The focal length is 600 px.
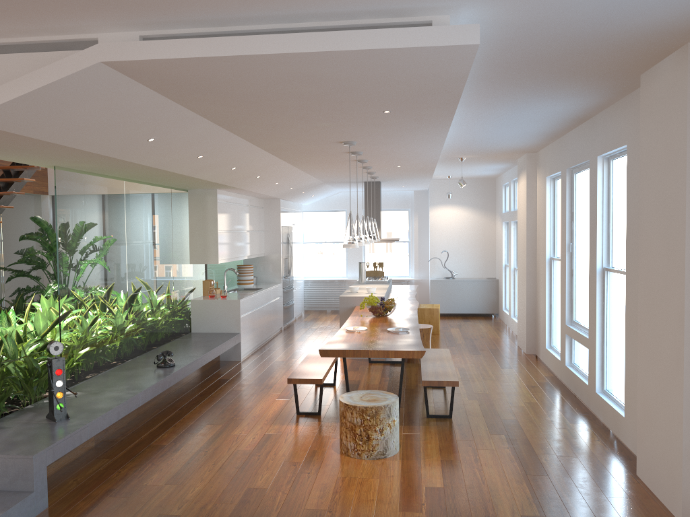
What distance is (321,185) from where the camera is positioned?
10.4m

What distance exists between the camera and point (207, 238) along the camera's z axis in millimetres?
7867

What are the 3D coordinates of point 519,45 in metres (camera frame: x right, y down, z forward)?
(0.96, -1.18, 3.30)

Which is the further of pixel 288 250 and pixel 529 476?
pixel 288 250

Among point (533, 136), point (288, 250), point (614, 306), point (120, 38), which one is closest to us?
point (120, 38)

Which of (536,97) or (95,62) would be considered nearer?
(95,62)

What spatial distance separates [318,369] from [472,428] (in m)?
1.50

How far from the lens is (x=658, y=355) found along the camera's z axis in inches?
146

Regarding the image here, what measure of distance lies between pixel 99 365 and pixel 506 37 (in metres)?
4.58

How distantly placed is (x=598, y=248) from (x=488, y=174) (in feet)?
19.2

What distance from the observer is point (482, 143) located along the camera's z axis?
6991mm

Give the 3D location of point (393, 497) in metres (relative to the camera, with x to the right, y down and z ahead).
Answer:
(0.31, 1.52, 3.79)

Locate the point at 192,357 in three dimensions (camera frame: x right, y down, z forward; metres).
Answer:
(-1.62, 1.05, 6.34)

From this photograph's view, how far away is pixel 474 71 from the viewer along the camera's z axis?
3.82m

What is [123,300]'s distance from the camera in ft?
20.1

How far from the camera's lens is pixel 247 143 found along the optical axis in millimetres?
5525

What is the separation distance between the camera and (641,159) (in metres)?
3.96

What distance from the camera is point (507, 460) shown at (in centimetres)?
438

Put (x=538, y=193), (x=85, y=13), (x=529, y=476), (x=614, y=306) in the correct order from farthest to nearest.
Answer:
(x=538, y=193) → (x=614, y=306) → (x=529, y=476) → (x=85, y=13)

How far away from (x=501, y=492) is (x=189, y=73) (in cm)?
315

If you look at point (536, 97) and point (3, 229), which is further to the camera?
point (3, 229)

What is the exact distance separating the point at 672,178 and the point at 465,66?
147 centimetres

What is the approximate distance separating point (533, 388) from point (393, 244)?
6702 mm
